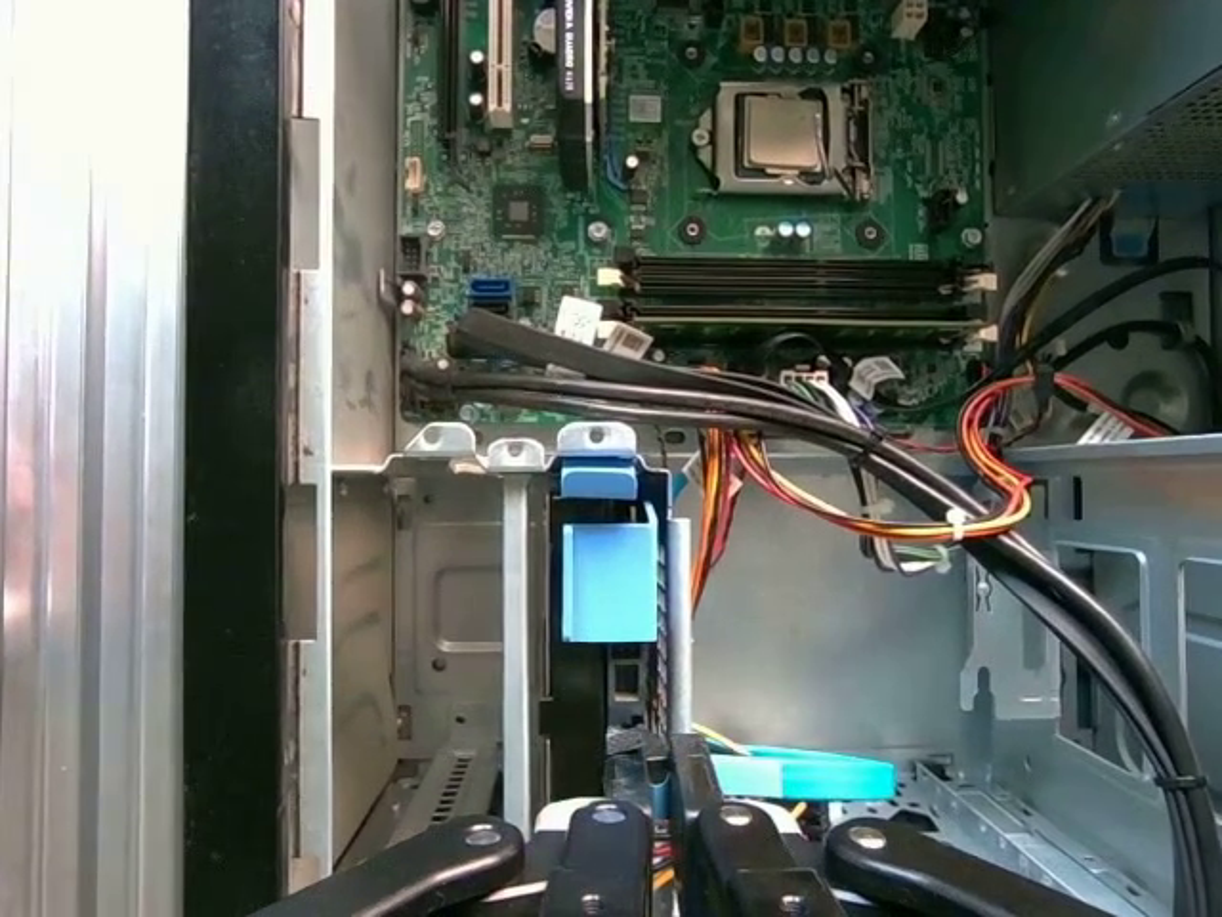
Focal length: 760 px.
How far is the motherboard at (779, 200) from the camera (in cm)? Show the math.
Physical size ~ 24.3 cm
Endpoints: (401, 200), (984, 200)
Size in pixels = 984 - 401 = 583 px
Depth = focal length * physical size / size in pixels = 760 * 24.3 / 583 = 31.7 cm
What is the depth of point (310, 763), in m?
0.15
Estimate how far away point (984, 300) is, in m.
0.30
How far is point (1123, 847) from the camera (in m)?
0.24
